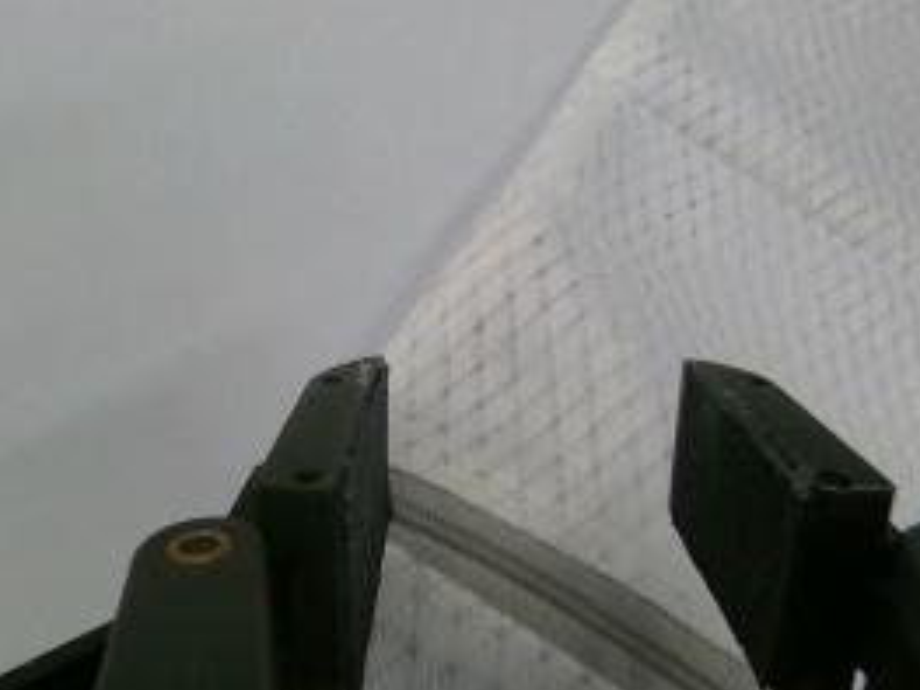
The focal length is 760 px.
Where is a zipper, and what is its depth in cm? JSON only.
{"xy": [592, 604], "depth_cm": 11.9}
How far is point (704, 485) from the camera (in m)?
0.096
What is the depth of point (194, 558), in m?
0.069
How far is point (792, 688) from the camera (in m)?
0.079
